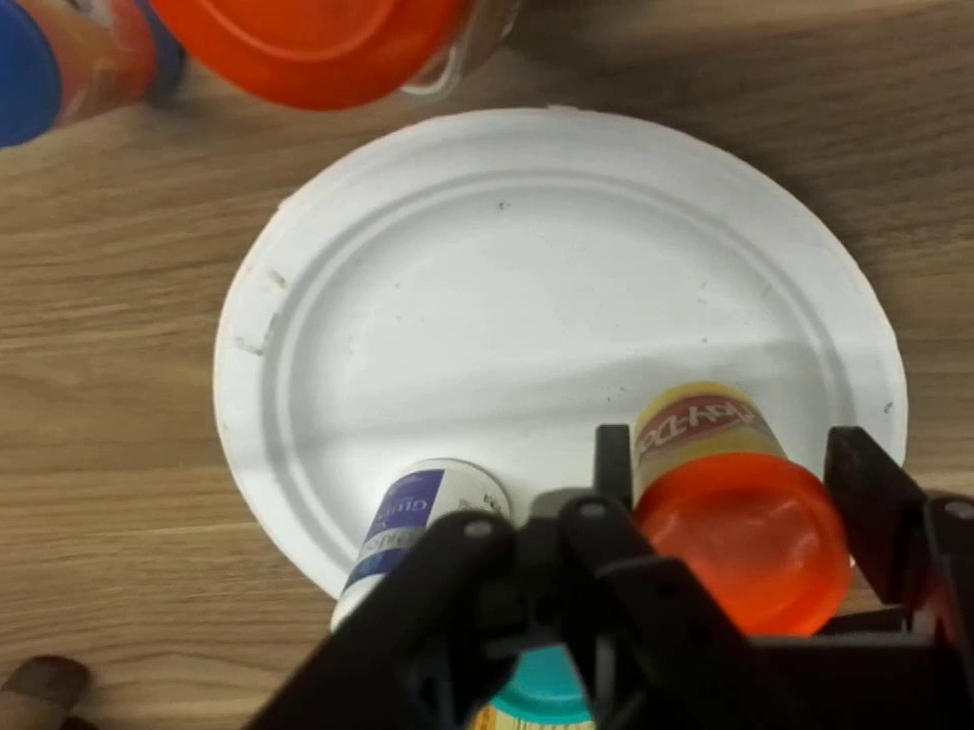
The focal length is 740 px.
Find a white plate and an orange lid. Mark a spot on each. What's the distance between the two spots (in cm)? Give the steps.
White plate: at (537, 262), depth ≈ 22.5 cm
Orange lid: at (736, 513), depth ≈ 15.5 cm
Offset across the image ≈ 7.8 cm
Depth offset = 22.5 − 15.5 = 7.0 cm
Distance = √(offset across the image² + depth offset²) = √(7.8² + 7.0²) = 10.5 cm
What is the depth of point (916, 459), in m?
0.258
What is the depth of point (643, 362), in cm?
24.1
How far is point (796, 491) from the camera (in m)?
0.154
